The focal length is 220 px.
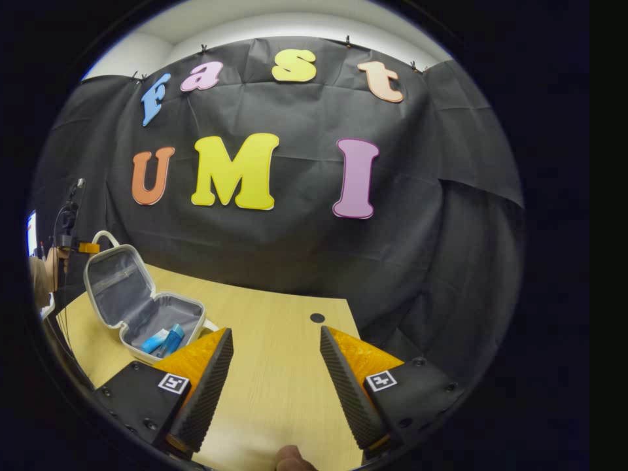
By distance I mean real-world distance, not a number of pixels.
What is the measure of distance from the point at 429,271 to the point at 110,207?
5.489ft

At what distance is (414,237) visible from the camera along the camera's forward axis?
811mm

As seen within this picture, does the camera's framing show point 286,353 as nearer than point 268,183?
Yes

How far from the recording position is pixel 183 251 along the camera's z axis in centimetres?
79.6

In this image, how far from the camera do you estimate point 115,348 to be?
30.5 cm

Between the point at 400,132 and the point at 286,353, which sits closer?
the point at 286,353

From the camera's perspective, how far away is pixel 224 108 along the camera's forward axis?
68.0 centimetres

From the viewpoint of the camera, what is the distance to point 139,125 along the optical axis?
67.5 centimetres

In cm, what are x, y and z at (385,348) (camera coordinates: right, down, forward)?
(43.5, 68.1, 99.5)

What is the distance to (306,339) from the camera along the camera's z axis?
58.4 cm

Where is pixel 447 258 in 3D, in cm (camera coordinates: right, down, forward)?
(60.0, 9.5, 81.8)

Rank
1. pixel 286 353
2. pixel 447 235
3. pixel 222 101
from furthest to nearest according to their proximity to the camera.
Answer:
pixel 447 235, pixel 222 101, pixel 286 353

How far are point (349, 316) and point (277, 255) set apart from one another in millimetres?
381

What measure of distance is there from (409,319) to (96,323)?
133.6 cm

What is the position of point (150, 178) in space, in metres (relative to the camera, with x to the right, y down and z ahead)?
(-0.719, -0.326, 0.737)

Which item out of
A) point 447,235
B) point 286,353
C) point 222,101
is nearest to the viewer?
point 286,353

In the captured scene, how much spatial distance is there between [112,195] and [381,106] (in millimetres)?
1379

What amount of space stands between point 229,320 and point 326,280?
41.0cm

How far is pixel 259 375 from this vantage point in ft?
1.343

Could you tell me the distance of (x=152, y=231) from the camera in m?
0.784

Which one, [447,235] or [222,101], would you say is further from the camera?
[447,235]

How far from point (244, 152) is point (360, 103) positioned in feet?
1.657

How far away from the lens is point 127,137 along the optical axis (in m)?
0.683
